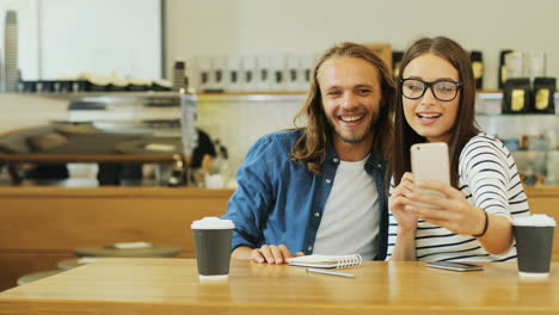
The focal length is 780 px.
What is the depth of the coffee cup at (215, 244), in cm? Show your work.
Opposite edges: (212, 216), (212, 279)
Actual size ≈ 12.3 cm
Size in the image = 279 − 216 = 63 px
Depth = focal length × actual size ÷ size in the image = 780 × 12.3 ÷ 63 = 152.3 cm
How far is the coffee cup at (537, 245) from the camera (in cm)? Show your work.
Opposite edges: (534, 214), (534, 277)
Actual size ≈ 12.2 cm
Size in the image = 277 − 214 = 63 px
Depth = focal length × actual size ÷ size in the image = 780 × 12.2 ÷ 63 = 151.0 cm
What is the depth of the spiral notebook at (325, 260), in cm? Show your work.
Opposite edges: (287, 261), (362, 261)
Actual size ≈ 16.0 cm
Size in the image = 362 − 287 = 75 px
Depth = focal length × actual size ÷ size in the image = 780 × 16.0 ÷ 75 = 166.4 cm
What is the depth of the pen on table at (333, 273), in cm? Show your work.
Opposite edges: (306, 269), (354, 276)
Actual size ≈ 9.8 cm
Size in the image = √((354 − 306)² + (276 − 269)²) = 49 px
Depth = focal length × actual size ÷ size in the image = 780 × 9.8 ÷ 49 = 156.0 cm
